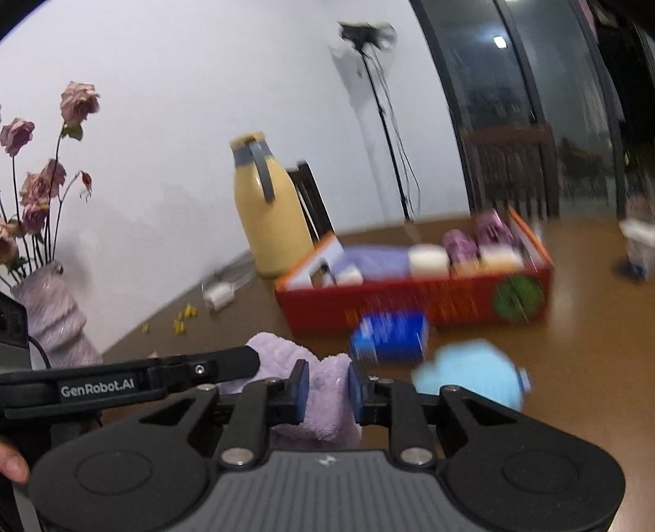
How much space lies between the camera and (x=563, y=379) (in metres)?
0.20

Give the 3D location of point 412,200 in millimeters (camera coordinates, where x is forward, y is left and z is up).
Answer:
(1908, -561, 637)

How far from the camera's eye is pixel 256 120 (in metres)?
1.00

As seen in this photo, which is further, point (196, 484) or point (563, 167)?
point (563, 167)

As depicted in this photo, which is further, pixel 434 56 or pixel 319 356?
pixel 434 56

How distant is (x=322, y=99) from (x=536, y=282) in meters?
1.60

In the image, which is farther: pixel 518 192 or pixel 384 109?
pixel 384 109

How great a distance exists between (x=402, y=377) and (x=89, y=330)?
26.40 inches

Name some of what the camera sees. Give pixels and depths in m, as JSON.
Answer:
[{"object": "red box", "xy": [409, 299], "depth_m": 0.318}, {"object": "blue packet", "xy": [389, 336], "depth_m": 0.301}, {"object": "white charger", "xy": [219, 295], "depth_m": 0.579}, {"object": "yellow jug", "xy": [266, 205], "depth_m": 0.593}]

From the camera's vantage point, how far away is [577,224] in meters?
0.45

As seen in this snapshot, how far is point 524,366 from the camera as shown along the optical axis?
0.23m

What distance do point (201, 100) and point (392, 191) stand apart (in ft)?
4.74

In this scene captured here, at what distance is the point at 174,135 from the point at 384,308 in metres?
0.80

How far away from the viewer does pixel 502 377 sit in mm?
192

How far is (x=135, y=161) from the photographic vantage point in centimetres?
62.0

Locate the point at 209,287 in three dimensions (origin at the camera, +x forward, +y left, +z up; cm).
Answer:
(74.2, 30.7, 2.3)

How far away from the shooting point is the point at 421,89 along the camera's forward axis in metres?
1.51

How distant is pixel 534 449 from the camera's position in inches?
1.98
